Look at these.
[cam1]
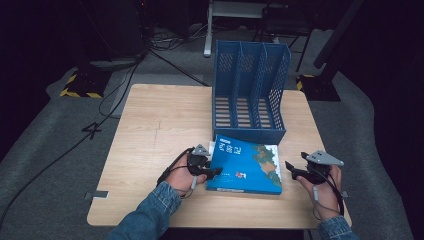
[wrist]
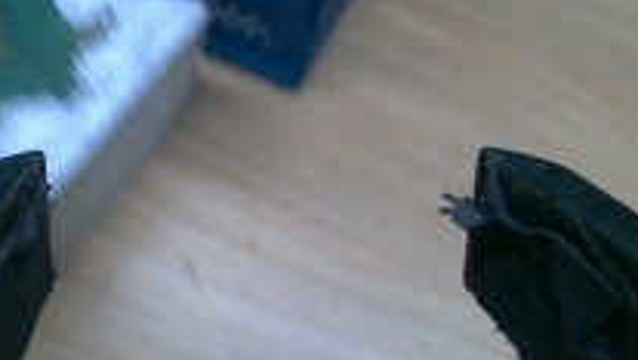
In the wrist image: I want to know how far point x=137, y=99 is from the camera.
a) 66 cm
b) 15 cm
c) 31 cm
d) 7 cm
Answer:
b) 15 cm
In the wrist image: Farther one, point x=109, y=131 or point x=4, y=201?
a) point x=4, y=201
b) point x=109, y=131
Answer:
b) point x=109, y=131
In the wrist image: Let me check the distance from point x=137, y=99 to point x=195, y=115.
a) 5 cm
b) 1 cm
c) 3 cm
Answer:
a) 5 cm
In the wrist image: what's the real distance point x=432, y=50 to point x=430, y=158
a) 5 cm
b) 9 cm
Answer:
a) 5 cm
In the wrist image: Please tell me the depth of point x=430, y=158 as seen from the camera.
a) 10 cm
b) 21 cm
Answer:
b) 21 cm
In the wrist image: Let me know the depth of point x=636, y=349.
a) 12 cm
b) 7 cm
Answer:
b) 7 cm
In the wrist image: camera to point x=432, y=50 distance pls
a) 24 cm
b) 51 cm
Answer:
a) 24 cm
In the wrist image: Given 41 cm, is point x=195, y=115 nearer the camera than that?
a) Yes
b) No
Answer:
a) Yes
